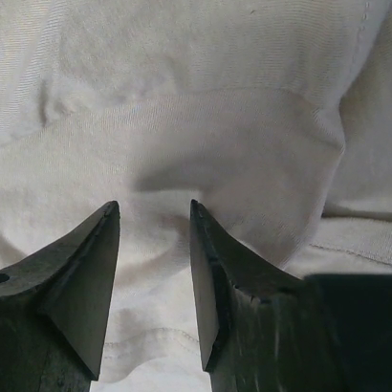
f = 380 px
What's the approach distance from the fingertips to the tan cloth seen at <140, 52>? Approximately 1.3 in.
